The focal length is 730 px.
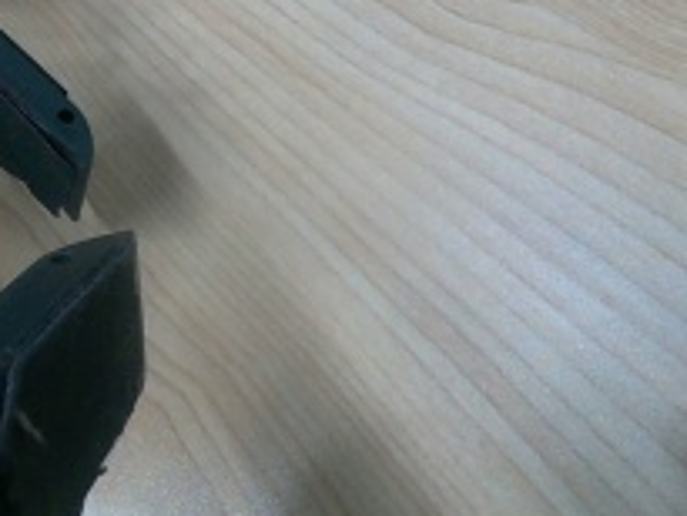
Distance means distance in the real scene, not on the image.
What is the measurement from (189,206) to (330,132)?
0.036 metres

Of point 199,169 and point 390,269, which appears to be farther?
point 199,169

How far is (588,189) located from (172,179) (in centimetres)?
9.2

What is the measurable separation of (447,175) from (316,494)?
0.223 ft

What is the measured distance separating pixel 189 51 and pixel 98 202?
0.052 m

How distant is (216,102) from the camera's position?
18.0cm

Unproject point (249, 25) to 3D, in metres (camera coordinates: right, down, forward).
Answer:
(-0.025, -0.063, 0.195)

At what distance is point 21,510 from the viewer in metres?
0.064

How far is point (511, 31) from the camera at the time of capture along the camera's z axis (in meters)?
0.169

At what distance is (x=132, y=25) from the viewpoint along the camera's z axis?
0.209 meters

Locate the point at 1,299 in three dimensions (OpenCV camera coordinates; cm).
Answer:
(-3.5, 0.4, 7.4)

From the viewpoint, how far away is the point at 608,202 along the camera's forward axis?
136 mm

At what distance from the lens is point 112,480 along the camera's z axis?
0.423 feet

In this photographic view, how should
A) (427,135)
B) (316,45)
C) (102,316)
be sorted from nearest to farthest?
(102,316)
(427,135)
(316,45)

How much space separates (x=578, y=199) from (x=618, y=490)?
0.055 meters

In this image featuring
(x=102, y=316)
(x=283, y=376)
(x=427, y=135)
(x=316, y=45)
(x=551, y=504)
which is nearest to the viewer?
(x=102, y=316)

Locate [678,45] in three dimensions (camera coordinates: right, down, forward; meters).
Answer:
(0.072, -0.046, 0.153)

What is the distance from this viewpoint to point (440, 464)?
11.7cm

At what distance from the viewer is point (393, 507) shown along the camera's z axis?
0.376 ft

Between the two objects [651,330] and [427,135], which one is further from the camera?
[427,135]

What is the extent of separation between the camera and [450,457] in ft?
0.383

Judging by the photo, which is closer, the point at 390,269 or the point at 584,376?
the point at 584,376

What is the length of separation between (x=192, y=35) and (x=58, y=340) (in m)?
0.146
